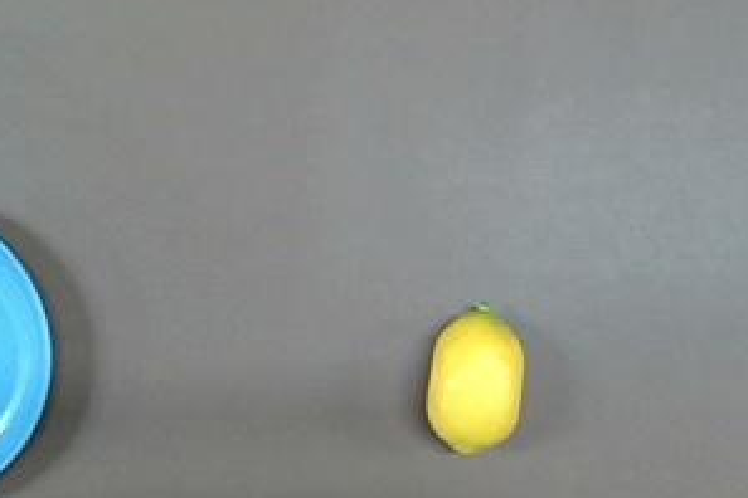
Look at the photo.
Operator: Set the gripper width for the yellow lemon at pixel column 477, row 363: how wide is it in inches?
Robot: 2.1
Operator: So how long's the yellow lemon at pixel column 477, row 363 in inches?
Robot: 3.5
